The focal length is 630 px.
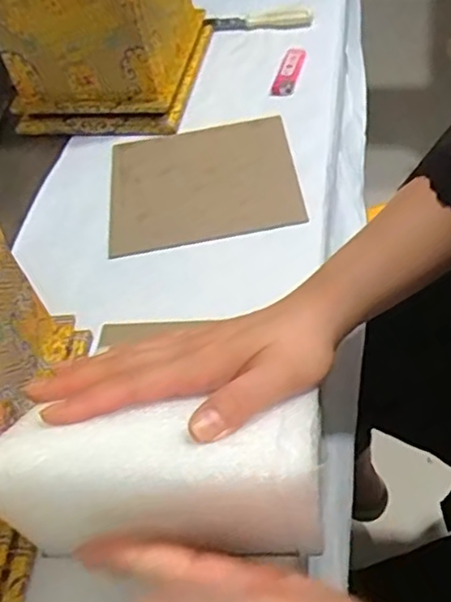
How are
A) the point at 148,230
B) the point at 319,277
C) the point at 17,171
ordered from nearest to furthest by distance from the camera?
the point at 319,277, the point at 148,230, the point at 17,171

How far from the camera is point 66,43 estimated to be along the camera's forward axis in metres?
0.59

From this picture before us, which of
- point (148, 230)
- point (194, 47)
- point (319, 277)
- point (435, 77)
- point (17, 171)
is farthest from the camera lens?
point (435, 77)

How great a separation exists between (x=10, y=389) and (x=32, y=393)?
1.7cm

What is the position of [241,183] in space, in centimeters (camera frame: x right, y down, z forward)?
(1.5, -10.7, 57.3)

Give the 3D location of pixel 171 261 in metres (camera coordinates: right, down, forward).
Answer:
(-0.043, -0.033, 0.527)

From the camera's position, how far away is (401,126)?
1.92 meters

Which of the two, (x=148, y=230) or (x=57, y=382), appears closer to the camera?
(x=57, y=382)

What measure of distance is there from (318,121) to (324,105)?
3.1 cm

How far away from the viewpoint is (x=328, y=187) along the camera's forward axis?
21.99 inches

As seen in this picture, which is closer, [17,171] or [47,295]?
[47,295]

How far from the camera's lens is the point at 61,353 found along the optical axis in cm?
44.3

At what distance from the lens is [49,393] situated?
37.6cm

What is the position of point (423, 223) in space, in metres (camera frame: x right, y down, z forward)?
(0.130, -0.051, 0.406)

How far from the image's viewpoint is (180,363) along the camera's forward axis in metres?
0.37

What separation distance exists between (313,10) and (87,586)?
637 mm

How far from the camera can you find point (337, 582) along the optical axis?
43.4 cm

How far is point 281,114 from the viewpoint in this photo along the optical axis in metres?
0.62

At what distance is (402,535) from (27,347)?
2.702 ft

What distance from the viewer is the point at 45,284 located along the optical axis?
20.16 inches

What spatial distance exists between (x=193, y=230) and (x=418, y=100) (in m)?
1.62

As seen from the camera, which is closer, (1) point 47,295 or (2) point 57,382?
(2) point 57,382

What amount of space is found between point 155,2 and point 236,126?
13.5 cm
